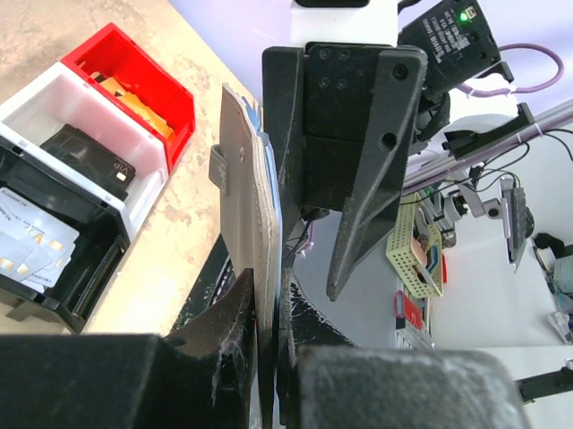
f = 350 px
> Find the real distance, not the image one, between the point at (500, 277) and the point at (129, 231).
121 in
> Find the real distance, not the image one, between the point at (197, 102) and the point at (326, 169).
20 in
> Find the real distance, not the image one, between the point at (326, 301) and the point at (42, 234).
20 in
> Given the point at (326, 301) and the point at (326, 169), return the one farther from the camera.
The point at (326, 301)
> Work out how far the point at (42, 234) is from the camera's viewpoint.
14 in
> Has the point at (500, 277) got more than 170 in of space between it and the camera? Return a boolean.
False
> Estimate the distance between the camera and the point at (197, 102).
26 in
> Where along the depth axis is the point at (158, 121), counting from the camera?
22 in
